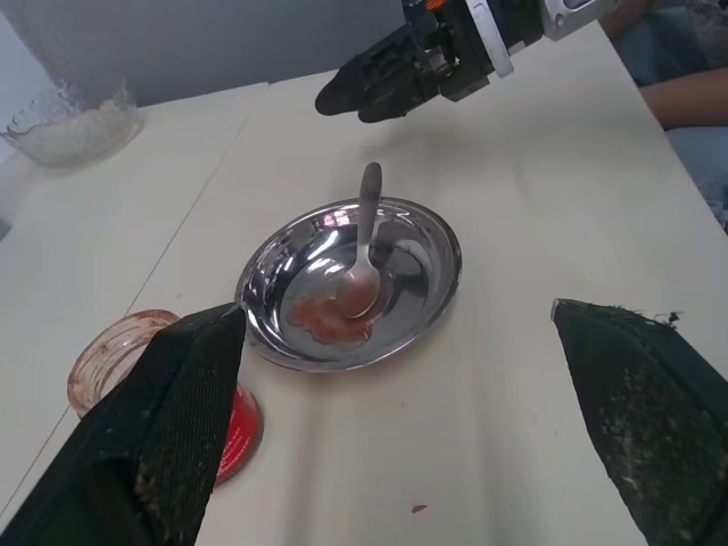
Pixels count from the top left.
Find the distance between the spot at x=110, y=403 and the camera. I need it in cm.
About 6 centimeters
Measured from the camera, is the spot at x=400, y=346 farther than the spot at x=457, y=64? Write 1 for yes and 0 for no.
0
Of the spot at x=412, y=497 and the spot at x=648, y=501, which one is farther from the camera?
The spot at x=412, y=497
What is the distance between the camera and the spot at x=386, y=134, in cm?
About 41 centimeters
